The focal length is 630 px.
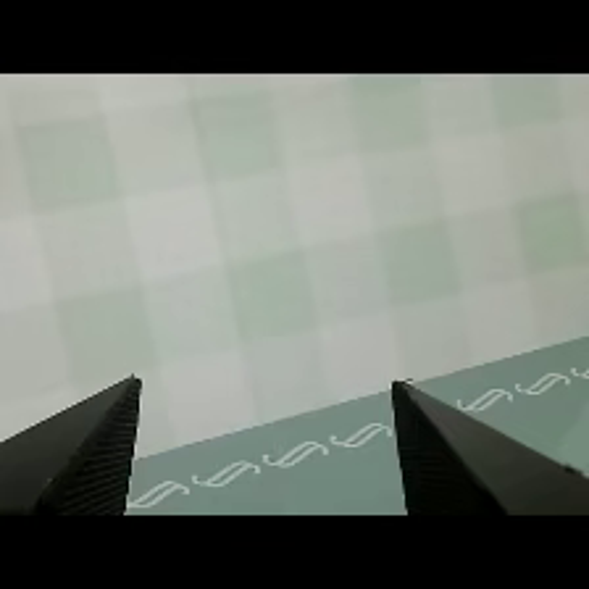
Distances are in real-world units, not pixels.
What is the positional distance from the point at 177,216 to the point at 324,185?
75 mm

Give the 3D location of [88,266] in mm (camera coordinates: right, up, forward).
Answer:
(-85, 17, 288)

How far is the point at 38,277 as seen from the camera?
11.16 inches

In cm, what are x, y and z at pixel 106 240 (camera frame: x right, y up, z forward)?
(-7.7, 3.0, 29.0)

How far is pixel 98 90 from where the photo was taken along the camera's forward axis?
11.42 inches

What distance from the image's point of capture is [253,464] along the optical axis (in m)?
0.304

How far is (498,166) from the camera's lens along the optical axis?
1.102ft

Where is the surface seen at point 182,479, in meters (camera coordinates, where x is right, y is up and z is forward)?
(-0.043, -0.082, 0.296)

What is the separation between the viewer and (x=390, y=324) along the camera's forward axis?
0.321 metres

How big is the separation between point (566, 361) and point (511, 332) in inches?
1.47

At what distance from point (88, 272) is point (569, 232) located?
0.833 ft

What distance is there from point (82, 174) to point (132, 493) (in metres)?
0.148

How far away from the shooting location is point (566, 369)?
0.344m

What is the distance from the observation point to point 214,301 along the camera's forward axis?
0.989 feet

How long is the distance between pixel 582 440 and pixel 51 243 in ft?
0.965

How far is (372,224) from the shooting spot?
1.049 ft

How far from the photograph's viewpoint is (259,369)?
1.003ft

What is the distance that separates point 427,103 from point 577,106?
0.089m
